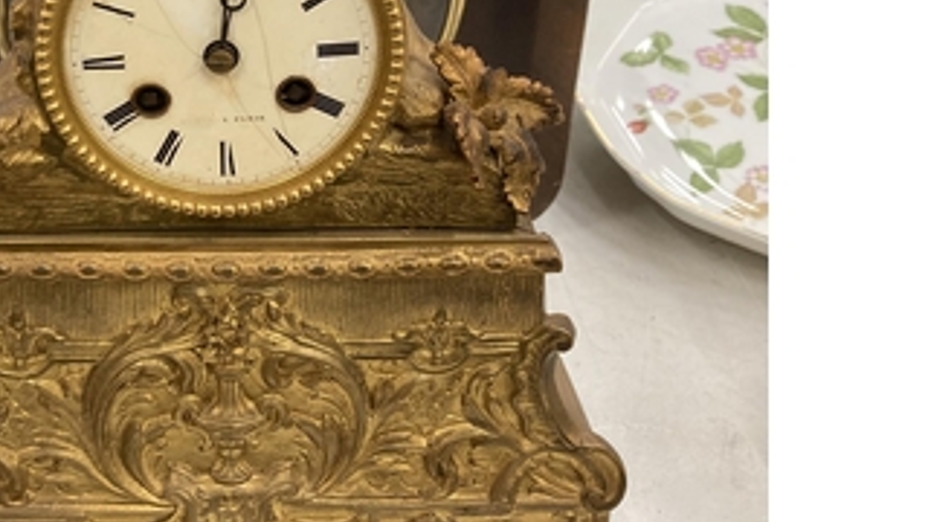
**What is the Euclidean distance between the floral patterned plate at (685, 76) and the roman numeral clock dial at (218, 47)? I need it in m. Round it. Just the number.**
0.35

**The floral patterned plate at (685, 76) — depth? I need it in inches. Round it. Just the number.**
32

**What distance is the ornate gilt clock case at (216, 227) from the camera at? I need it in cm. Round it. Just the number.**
53

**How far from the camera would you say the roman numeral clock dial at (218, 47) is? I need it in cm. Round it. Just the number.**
51

